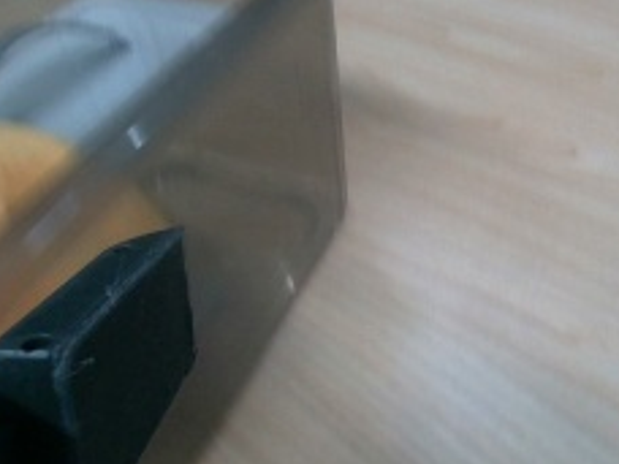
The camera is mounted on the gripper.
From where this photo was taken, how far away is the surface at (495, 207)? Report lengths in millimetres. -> 259 mm
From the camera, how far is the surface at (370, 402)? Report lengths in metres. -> 0.211 m
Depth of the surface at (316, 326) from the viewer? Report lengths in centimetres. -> 23.7 cm
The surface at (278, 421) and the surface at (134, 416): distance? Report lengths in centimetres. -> 14.1 cm
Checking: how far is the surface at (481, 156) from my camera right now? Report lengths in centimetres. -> 28.3 cm
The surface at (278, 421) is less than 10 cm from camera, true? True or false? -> false
